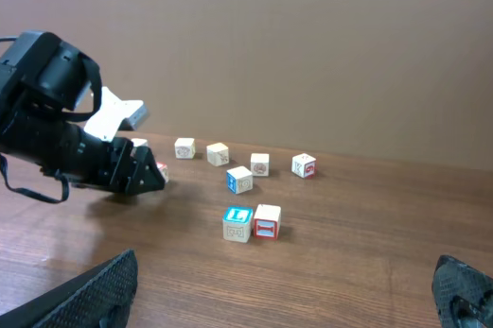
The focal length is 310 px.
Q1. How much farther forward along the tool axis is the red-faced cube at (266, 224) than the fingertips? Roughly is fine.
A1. 24 centimetres

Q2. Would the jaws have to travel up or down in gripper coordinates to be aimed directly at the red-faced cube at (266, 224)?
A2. down

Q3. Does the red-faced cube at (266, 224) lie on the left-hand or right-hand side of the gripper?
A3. left

